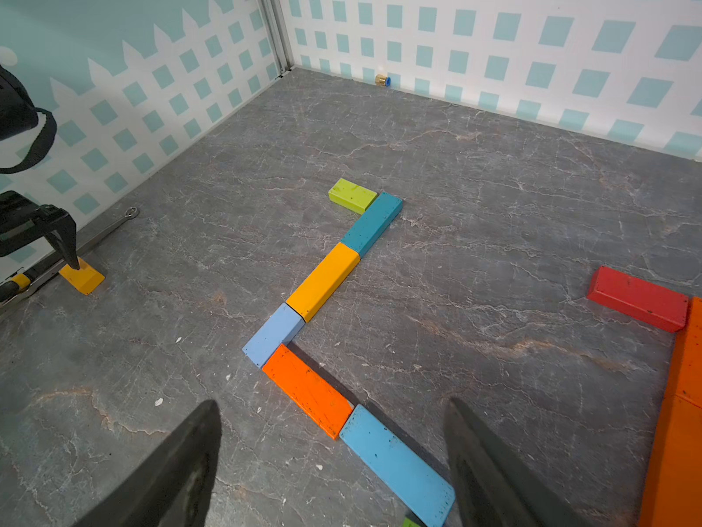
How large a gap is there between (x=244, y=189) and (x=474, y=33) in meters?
0.41

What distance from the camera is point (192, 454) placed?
0.254 ft

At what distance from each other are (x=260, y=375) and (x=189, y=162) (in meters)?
0.40

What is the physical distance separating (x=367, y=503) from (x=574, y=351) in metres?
0.21

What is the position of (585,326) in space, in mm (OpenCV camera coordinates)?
(206, 51, 277)

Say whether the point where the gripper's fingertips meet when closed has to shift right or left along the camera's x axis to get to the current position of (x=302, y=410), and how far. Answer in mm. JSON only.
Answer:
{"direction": "left", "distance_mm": 37}

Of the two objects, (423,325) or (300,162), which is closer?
(423,325)

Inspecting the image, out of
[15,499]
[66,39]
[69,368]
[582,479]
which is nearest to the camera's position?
[582,479]

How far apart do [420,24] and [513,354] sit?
479 mm

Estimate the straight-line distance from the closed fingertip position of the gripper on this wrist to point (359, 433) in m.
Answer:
0.16

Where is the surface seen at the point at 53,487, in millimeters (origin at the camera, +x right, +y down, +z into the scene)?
(-270, 190, 255)

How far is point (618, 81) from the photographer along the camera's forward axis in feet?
1.26

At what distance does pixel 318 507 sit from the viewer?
0.751 ft

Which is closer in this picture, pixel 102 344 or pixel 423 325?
pixel 423 325

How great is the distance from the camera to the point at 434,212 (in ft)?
1.21

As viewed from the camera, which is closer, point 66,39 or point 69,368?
point 69,368

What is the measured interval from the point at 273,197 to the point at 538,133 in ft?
1.24

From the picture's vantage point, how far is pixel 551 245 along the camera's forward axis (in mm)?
323

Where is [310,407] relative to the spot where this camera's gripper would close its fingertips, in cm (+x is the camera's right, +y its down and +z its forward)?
(-3.0, 6.7, 15.8)

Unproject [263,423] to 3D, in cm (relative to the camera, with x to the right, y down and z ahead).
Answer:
(-8.0, 13.4, 26.4)

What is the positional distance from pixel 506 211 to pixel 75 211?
69.6 centimetres

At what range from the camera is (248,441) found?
0.845 ft

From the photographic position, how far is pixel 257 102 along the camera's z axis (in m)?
0.58

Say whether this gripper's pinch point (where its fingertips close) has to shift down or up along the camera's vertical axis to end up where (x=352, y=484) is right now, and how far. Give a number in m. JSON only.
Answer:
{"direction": "down", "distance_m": 0.112}

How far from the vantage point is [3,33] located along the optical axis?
0.35m

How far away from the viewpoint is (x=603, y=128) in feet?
1.39

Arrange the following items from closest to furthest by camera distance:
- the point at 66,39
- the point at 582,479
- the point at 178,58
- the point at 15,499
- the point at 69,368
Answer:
the point at 582,479, the point at 15,499, the point at 69,368, the point at 66,39, the point at 178,58
